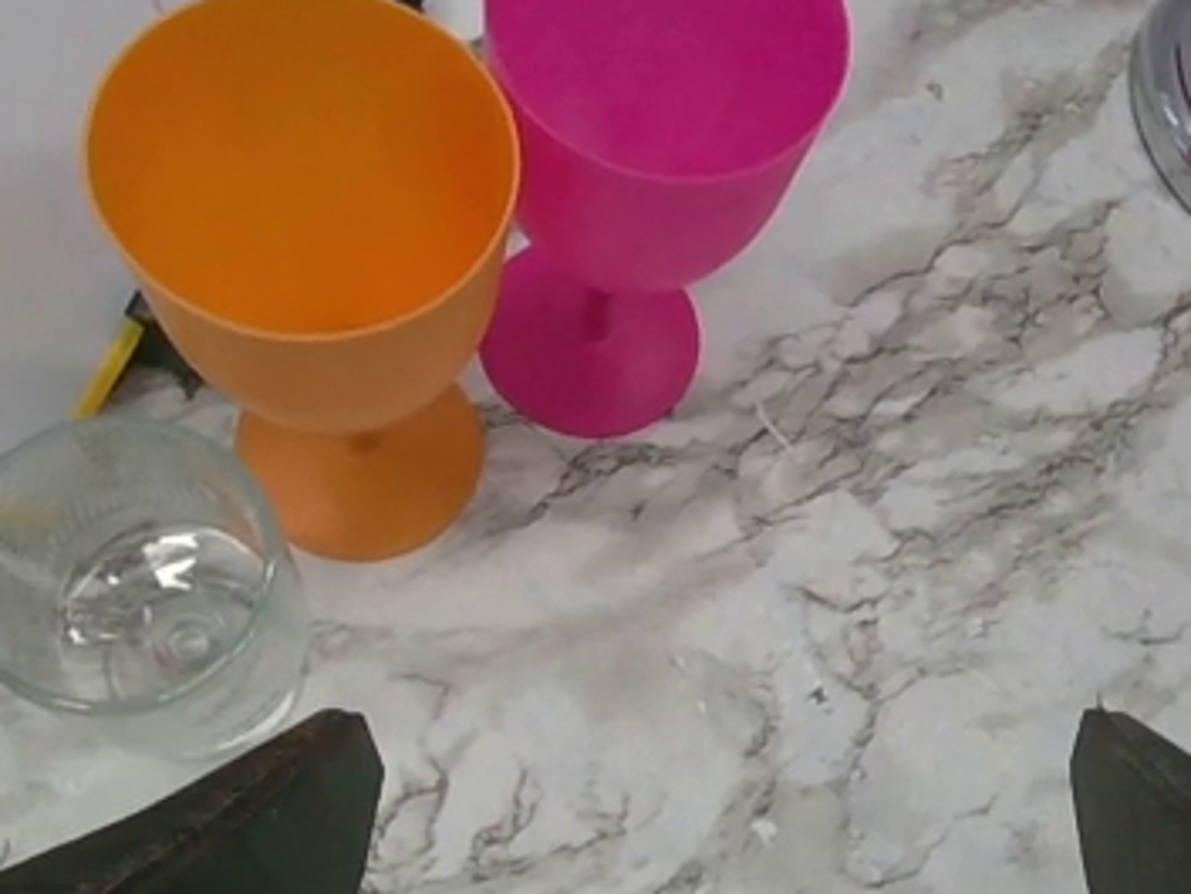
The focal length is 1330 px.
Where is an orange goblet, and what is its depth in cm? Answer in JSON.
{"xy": [295, 150], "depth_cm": 31.0}
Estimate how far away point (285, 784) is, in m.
0.122
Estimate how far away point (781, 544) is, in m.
0.446
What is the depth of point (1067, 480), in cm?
47.8
